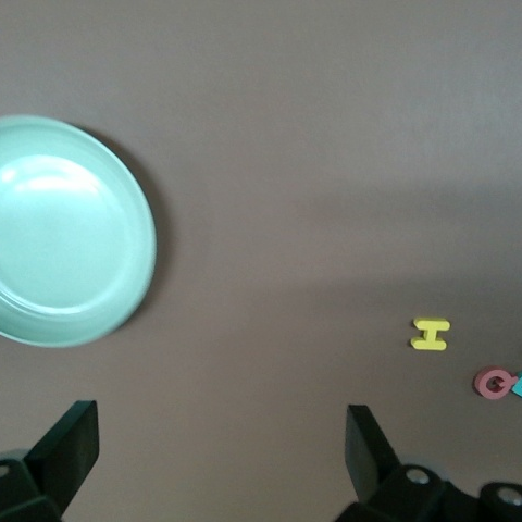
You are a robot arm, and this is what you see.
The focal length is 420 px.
Could you tell me the side and height adjustment to line the gripper up with the mint green plate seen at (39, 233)? Answer in a sentence. The lateral and vertical move bringing the gripper in line with the mint green plate is 180mm to the left and 72mm up.
distance from camera to the mint green plate? Answer in a sentence. From the lens, the mint green plate is about 381mm away.
